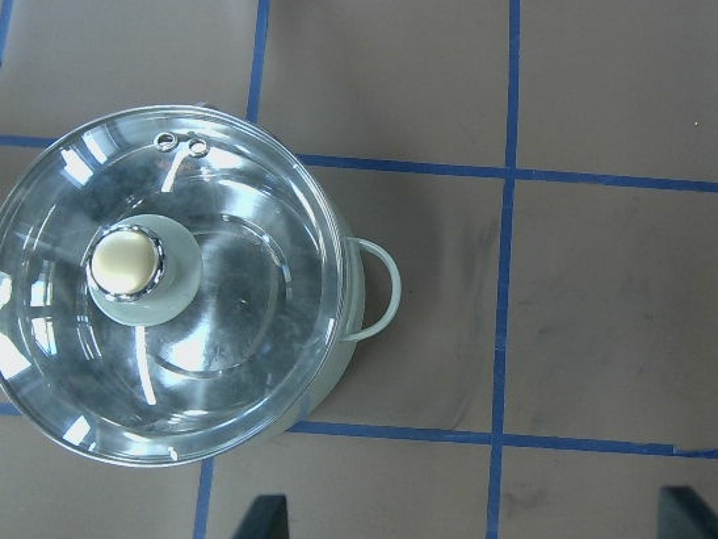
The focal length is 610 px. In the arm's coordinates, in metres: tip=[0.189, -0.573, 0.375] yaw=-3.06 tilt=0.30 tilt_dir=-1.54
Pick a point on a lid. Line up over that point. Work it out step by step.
Lid: pixel (173, 268)
Where the gripper would land: (433, 434)
Offset right in the picture ≈ -0.159 m
Offset up in the picture ≈ 0.107 m
Picture right, in the arm's axes = (cos(yaw), sin(yaw)) = (cos(-3.06), sin(-3.06)) = (-0.997, -0.082)
Picture up, in the arm's axes = (-sin(yaw), cos(yaw)) = (0.082, -0.997)
Move = offset right · picture right + offset up · picture up = -0.159 · (-0.997, -0.082) + 0.107 · (0.082, -0.997) = (0.167, -0.094) m
New position = tip + move = (0.189, -0.573) + (0.167, -0.094) = (0.356, -0.667) m
Length of the move = √(0.167² + (-0.094)²) = 0.192 m
Lined up to begin with (within 0.02 m)? 0.192 ≥ 0.02, so no
